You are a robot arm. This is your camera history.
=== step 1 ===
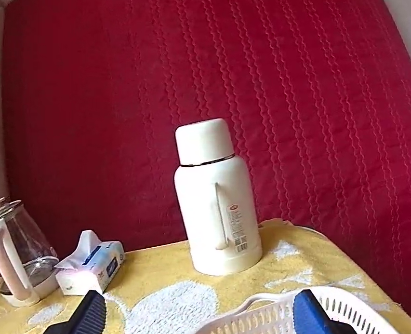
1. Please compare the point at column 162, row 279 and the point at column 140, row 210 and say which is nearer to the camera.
The point at column 162, row 279
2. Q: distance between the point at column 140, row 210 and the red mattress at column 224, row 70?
22.7 inches
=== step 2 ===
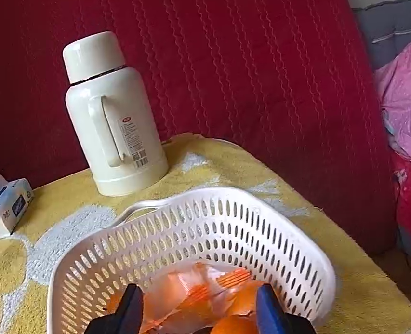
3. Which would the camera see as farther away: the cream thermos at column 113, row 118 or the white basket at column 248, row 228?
The cream thermos
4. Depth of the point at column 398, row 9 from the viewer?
45.7 inches
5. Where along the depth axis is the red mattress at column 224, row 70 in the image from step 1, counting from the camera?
40.7 inches
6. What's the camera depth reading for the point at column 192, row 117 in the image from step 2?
37.2 inches
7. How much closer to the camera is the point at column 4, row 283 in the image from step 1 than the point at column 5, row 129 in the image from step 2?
16.1 inches
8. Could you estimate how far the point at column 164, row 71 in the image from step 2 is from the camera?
36.2 inches
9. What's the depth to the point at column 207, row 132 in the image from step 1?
17.8 inches
